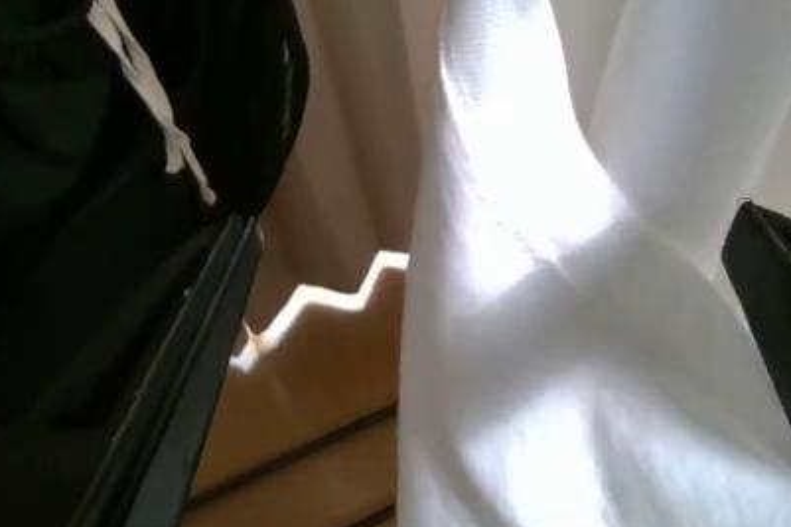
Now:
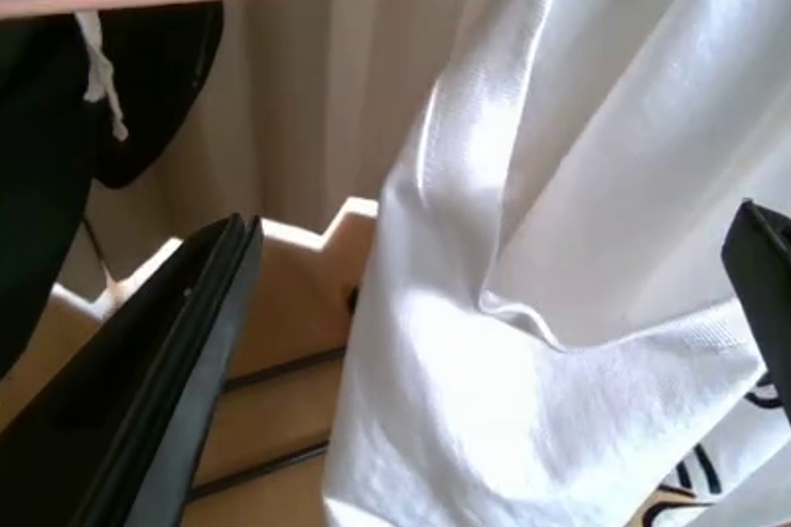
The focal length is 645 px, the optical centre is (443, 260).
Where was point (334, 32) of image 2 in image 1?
[412, 58]
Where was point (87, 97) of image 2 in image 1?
[169, 169]
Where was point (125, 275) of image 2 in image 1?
[264, 327]
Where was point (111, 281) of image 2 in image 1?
[251, 334]
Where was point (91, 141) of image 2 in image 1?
[186, 209]
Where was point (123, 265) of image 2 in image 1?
[261, 318]
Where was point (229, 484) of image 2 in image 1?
[387, 519]
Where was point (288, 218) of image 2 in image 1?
[405, 248]
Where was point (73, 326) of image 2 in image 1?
[227, 383]
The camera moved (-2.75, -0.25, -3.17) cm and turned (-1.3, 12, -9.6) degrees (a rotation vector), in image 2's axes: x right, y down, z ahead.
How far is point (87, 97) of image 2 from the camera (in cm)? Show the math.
Match in image 1: (169, 169)
Lens distortion: small
Without the rotation = (169, 169) rotated by (1.3, -12, 9.6) degrees = (14, 80)
Parallax in x = 14 − 87 = -73 px
Pixels from centre = 14 − 443 = -429 px
Depth = (focal length × move right − pixels from centre × move ahead) ÷ parallax = (645 × (-2.75) − (-429) × (-3.17)) ÷ (-73) = (-1773.75 − 1359.93) ÷ (-73) = -3133.68 ÷ (-73) = 42.9 cm
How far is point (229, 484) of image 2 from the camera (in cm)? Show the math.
Match in image 1: (387, 519)
Lens distortion: small
Without the rotation = (387, 519) rotated by (1.3, -12, 9.6) degrees = (204, 489)
Parallax in x = 204 − 229 = -25 px
Pixels from centre = 204 − 443 = -239 px
Depth = (focal length × move right − pixels from centre × move ahead) ÷ parallax = (645 × (-2.75) − (-239) × (-3.17)) ÷ (-25) = (-1773.75 − 757.63) ÷ (-25) = -2531.38 ÷ (-25) = 101.3 cm
